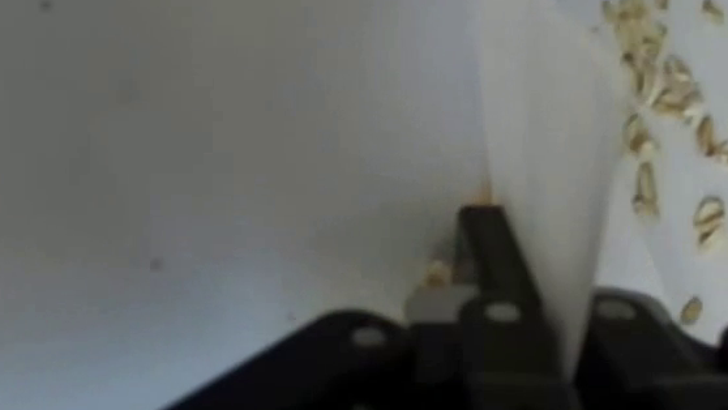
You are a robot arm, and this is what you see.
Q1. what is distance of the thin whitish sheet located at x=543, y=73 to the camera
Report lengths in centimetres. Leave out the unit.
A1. 15.8

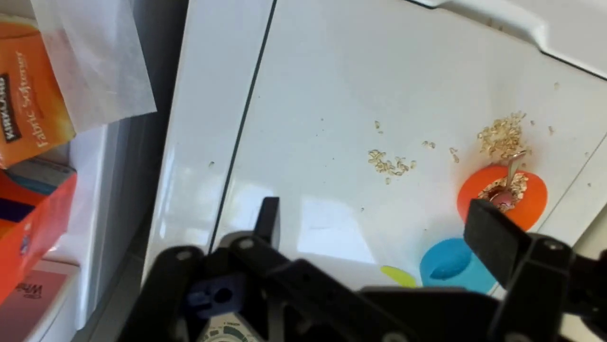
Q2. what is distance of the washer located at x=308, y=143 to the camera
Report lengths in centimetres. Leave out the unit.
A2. 44.9

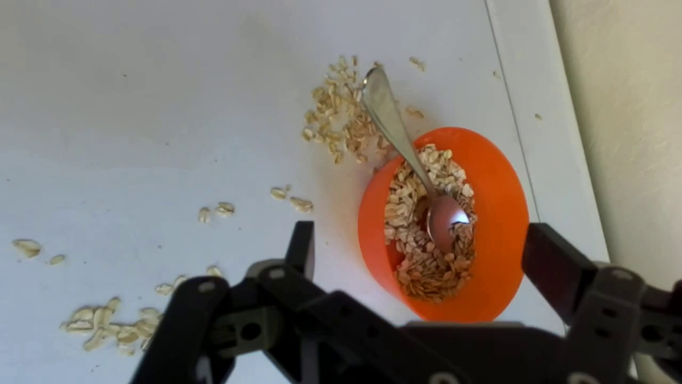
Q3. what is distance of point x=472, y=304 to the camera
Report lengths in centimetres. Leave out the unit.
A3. 25.7

